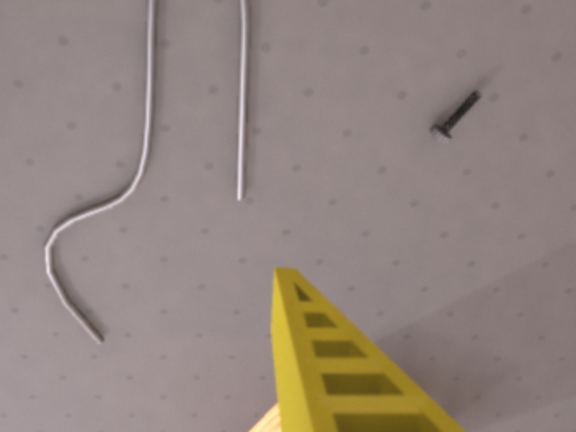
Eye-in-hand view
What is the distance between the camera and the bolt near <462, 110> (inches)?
Maybe 7.6 inches.

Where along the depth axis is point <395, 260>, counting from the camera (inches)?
The depth is 9.5 inches.

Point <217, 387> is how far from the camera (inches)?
Looks like 11.2 inches.

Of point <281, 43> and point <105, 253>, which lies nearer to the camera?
point <281, 43>

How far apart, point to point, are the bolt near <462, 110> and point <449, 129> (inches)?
I get 0.3 inches.

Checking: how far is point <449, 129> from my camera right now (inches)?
I'd estimate 7.8 inches.

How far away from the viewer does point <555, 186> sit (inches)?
Point <555, 186> sits about 8.9 inches away.

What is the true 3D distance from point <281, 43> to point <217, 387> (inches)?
6.7 inches

